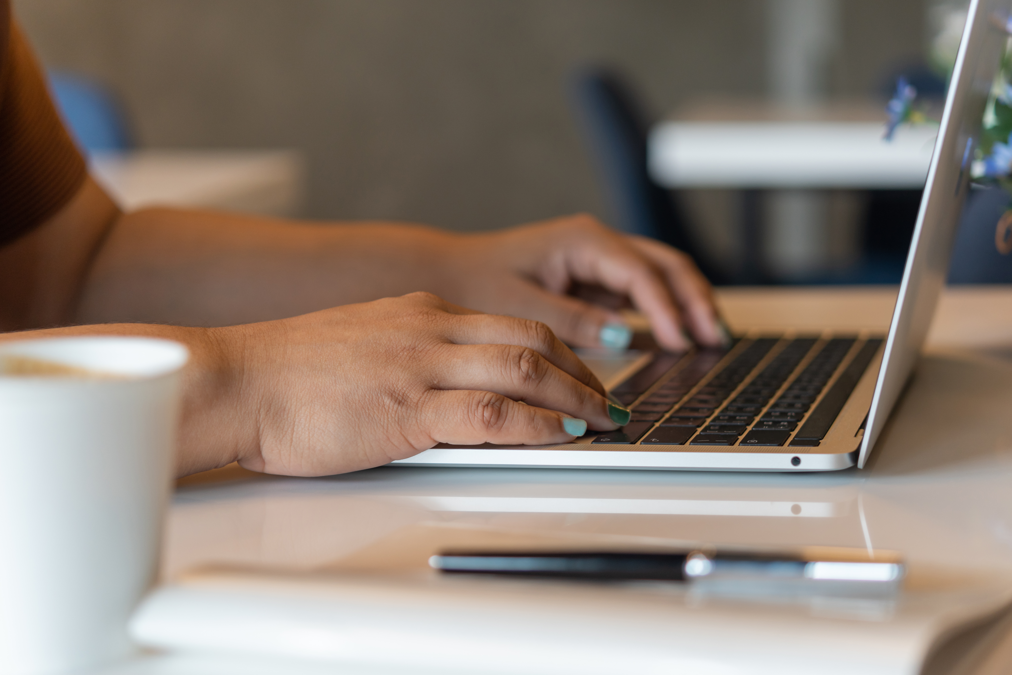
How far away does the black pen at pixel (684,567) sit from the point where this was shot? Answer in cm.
It's about 54.0 cm away.
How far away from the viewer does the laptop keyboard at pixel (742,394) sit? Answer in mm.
About 758 mm.
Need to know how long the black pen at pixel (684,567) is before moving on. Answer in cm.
Probably 15.3 cm.
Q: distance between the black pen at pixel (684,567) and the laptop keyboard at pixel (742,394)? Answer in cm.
That's roughly 22.9 cm.
